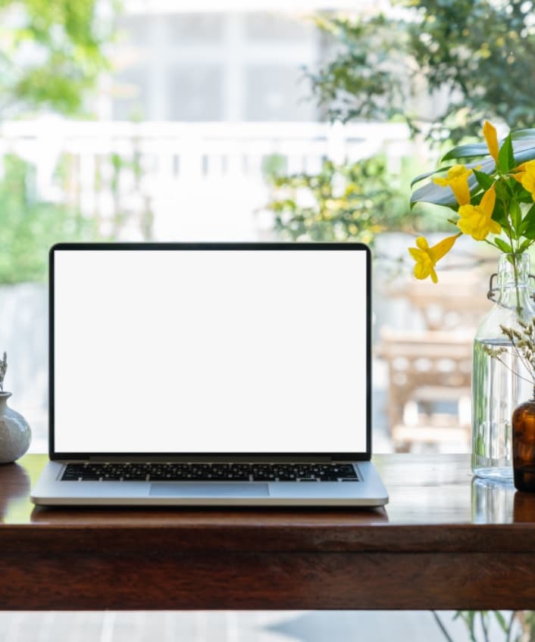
Q: Can you tell how far the laptop hinge is from the camera?
(A) 1.4 metres
(B) 0.7 metres
A: (A) 1.4 metres
Q: Can you tell how far the black screen bezel is from the camera?
(A) 0.3 metres
(B) 0.5 metres
(C) 0.8 metres
(D) 1.4 metres
A: (D) 1.4 metres
Q: Can you tell how far the laptop trackpad is from the camera?
(A) 13.1 metres
(B) 6.1 metres
(C) 2.8 metres
(D) 1.3 metres
A: (D) 1.3 metres
Q: Can you tell how far the spot at (107, 272) is from the camera?
(A) 2.1 metres
(B) 4.4 metres
(C) 3.0 metres
(D) 1.4 metres
A: (D) 1.4 metres
